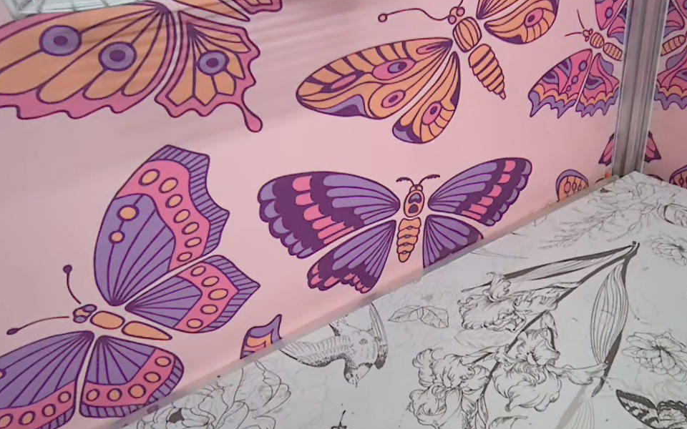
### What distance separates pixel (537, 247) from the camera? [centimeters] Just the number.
57.7

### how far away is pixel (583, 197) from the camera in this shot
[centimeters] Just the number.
65.6

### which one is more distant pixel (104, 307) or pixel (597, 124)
pixel (597, 124)

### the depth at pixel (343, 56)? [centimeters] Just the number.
49.5

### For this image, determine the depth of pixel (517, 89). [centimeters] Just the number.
59.9

